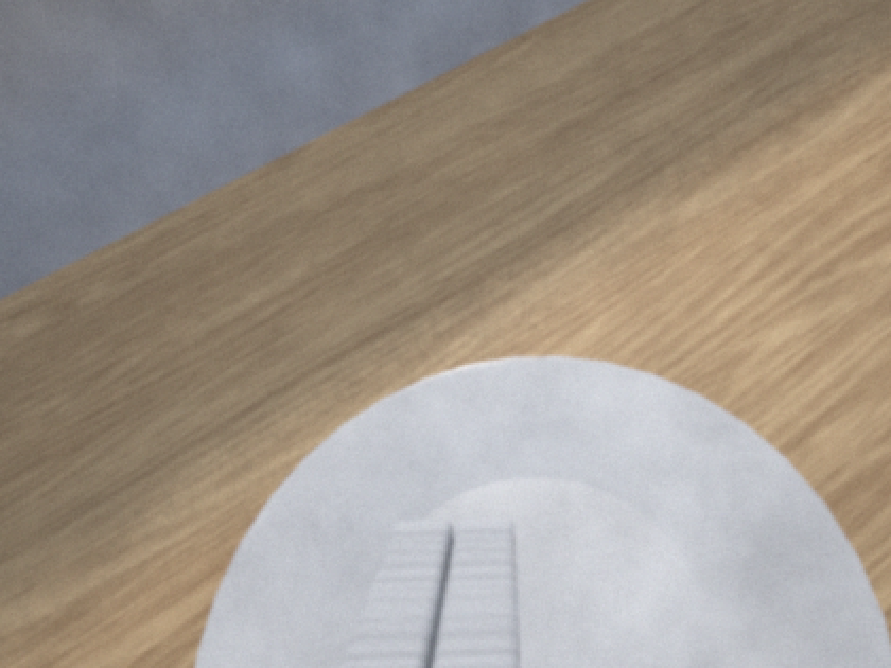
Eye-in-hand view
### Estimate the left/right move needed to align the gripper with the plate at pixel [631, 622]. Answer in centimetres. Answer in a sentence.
Compared with the fingertips, the plate at pixel [631, 622] sits off to the side by 6 cm to the right.

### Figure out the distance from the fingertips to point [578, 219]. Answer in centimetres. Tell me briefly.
The distance from the fingertips to point [578, 219] is 27 cm.

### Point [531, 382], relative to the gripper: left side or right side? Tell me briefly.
To grasp point [531, 382], the jaws have to slide right.

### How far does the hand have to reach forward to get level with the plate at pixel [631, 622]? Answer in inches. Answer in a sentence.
The fingertips would draw even with the plate at pixel [631, 622] after a forward move of 4 in.

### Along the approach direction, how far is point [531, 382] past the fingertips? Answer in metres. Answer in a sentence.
Only counting the approach direction, point [531, 382] is forward of the fingertip plane by 0.16 m.

